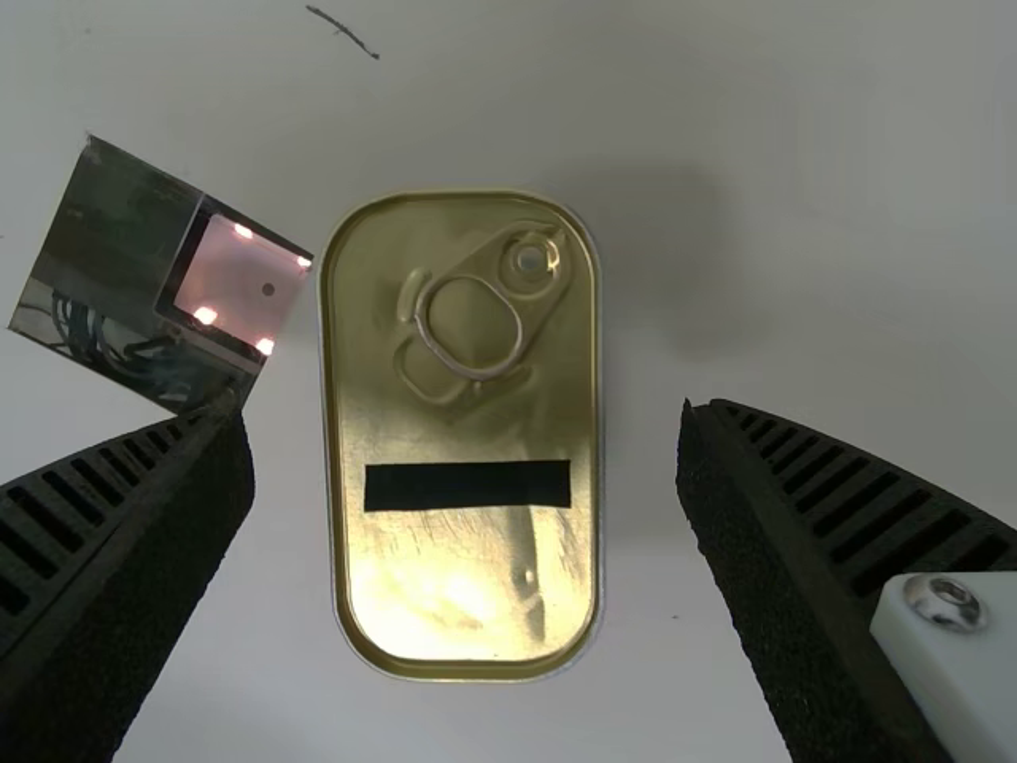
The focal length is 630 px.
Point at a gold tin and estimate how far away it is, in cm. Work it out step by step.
Location: (461, 302)
Endpoints: (457, 192), (464, 679)
Apparent size = sqrt((464 - 457)**2 + (679 - 192)**2) = 487 px
True size ~ 10.0 cm
Distance = focal length * true size / apparent size = 630 * 10.0 / 487 = 12.9 cm
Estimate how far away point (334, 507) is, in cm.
12.9
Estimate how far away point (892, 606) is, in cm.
6.2
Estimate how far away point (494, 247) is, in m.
0.122
